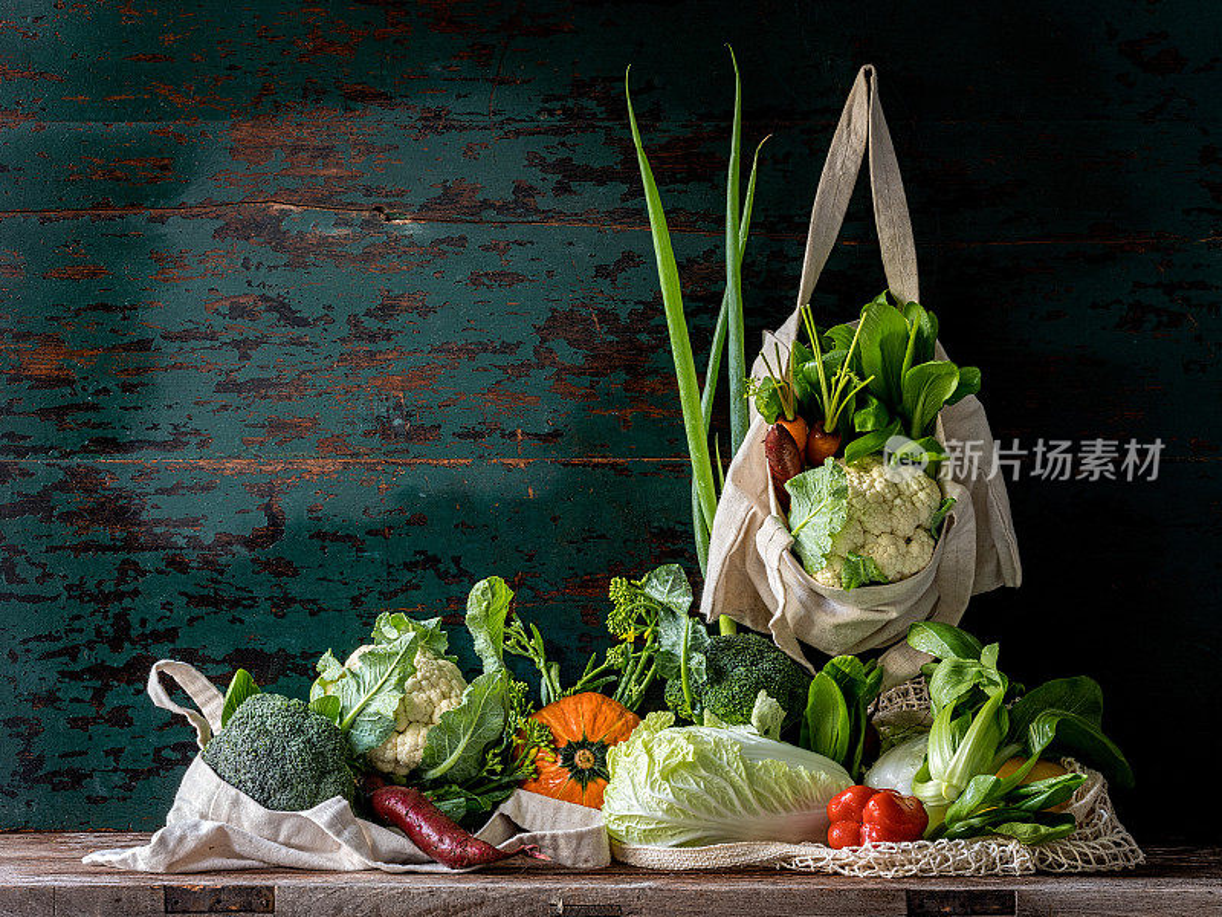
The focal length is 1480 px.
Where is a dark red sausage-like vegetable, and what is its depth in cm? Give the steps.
Pixel: (437, 830)
Edges: (370, 797), (546, 858)
Apparent size = sqrt((546 - 370)^2 + (858 - 797)^2) = 186 px
True size: about 20.2 cm
Distance from the camera = focal length * true size / apparent size = 1480 * 20.2 / 186 = 160.7 cm
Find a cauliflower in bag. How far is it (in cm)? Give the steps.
Pixel: (865, 521)
Edges: (790, 524), (943, 518)
Apparent size = sqrt((943 - 790)^2 + (524 - 518)^2) = 153 px
True size: about 17.0 cm
Distance from the camera = focal length * true size / apparent size = 1480 * 17.0 / 153 = 164.4 cm
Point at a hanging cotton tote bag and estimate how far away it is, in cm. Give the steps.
Pixel: (747, 492)
Edges: (853, 653), (871, 66)
Apparent size = sqrt((871 - 853)^2 + (653 - 66)^2) = 587 px
True size: about 68.2 cm
Distance from the camera = focal length * true size / apparent size = 1480 * 68.2 / 587 = 172.0 cm
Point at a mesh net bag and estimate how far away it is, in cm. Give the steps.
Pixel: (927, 855)
Edges: (611, 850), (1120, 827)
Apparent size = sqrt((1120 - 611)^2 + (850 - 827)^2) = 510 px
True size: about 54.3 cm
Distance from the camera = focal length * true size / apparent size = 1480 * 54.3 / 510 = 157.6 cm
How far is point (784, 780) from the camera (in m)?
1.598
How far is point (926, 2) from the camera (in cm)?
194.8
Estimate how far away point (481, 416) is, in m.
1.957
